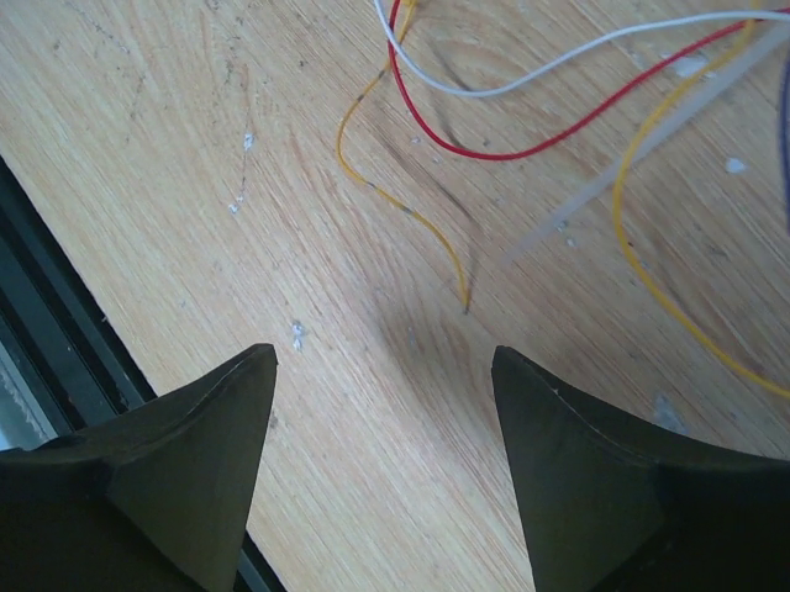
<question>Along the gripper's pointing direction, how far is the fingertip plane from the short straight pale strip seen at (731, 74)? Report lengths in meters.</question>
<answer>Approx. 0.070 meters</answer>
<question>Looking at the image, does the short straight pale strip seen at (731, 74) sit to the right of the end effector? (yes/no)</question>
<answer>Yes</answer>
